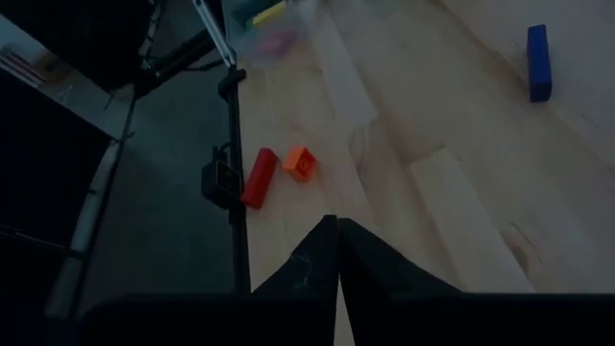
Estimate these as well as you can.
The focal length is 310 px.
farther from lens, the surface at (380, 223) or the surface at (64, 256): The surface at (64, 256).
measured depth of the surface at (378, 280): 6.3 cm.
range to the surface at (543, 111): 28.1 cm.
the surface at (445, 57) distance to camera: 36.7 cm.
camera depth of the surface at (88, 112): 340.6 cm.
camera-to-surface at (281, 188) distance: 38.7 cm.
